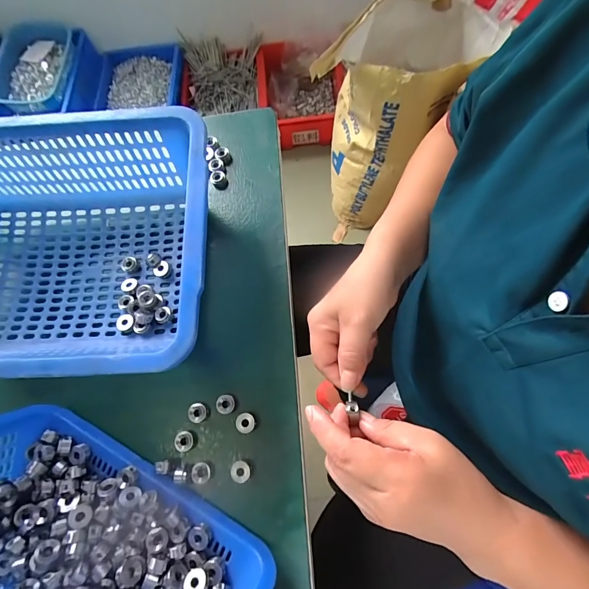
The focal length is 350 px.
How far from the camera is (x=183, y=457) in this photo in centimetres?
36.8

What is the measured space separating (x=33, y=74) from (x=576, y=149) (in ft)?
6.064

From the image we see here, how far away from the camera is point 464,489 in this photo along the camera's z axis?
23.1cm

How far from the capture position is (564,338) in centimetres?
19.0

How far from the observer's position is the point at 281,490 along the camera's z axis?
34.9 centimetres

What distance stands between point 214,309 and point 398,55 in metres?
0.990

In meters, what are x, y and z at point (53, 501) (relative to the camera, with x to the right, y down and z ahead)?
(-0.230, 0.198, 0.333)

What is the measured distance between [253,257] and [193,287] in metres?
0.133

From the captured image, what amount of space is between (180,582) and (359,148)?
0.984 metres

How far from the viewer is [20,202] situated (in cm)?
46.3

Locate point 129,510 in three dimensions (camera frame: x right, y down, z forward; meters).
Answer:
(-0.156, 0.203, 0.329)

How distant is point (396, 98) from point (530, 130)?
642 millimetres

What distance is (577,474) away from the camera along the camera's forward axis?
0.634ft

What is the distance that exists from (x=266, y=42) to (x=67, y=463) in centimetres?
163.2

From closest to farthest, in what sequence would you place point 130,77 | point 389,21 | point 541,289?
point 541,289 < point 389,21 < point 130,77

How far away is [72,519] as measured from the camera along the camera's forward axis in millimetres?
326

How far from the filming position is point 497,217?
241 millimetres

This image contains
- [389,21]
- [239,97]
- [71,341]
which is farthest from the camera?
[239,97]

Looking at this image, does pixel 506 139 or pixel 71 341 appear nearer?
pixel 506 139

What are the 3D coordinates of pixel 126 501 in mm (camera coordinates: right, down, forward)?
(-160, 197, 332)

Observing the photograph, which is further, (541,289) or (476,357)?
(476,357)

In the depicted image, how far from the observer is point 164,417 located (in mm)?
383
